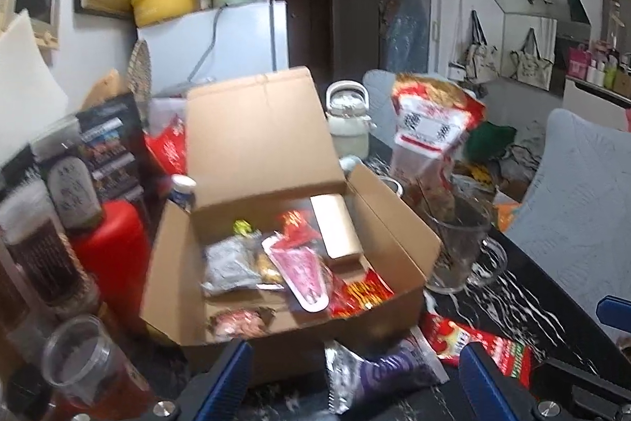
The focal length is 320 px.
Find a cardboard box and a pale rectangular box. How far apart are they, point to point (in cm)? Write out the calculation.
Cardboard box: pixel (302, 342), depth ~ 26.8 cm
Pale rectangular box: pixel (336, 230), depth ~ 42.3 cm
Gap in the image plane ~ 11.2 cm
Depth gap = 42.3 - 26.8 = 15.5 cm
Total distance = sqrt(gap in the image plane**2 + depth gap**2) = sqrt(11.2**2 + 15.5**2) = 19.1 cm
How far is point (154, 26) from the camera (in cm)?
66.5
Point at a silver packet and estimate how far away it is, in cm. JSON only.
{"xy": [229, 263], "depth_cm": 37.5}
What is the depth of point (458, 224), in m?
0.396
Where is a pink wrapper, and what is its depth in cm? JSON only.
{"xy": [302, 275], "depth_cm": 35.7}
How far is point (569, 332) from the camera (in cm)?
33.9
